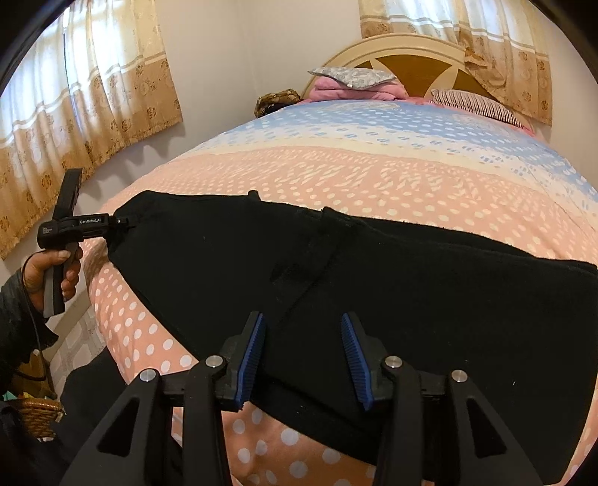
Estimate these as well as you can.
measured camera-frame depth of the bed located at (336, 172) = 31.0 centimetres
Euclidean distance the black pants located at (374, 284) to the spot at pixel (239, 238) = 12.6 centimetres
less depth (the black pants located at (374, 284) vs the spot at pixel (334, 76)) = the black pants located at (374, 284)
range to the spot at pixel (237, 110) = 167.1 centimetres
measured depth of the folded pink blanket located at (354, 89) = 105.7 centimetres
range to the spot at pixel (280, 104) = 149.2 centimetres
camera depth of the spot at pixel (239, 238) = 20.3 centimetres
